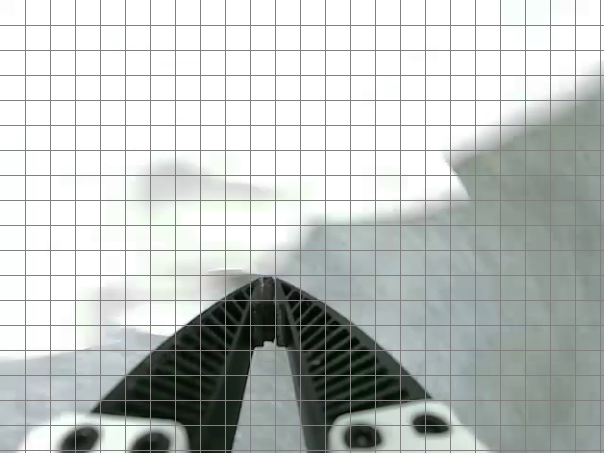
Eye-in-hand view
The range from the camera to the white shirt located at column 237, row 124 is 0.181 m.
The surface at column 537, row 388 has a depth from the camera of 0.240 m.
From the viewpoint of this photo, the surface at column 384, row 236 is 0.201 m away.
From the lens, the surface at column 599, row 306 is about 0.220 m away.
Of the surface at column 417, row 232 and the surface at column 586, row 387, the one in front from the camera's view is the surface at column 417, row 232.
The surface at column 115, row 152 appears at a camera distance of 0.186 m.
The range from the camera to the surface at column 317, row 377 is 0.089 m.
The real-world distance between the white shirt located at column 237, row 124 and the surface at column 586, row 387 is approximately 0.240 m.
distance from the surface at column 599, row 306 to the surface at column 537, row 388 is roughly 0.057 m
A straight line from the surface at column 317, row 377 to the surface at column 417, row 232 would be 0.127 m long.
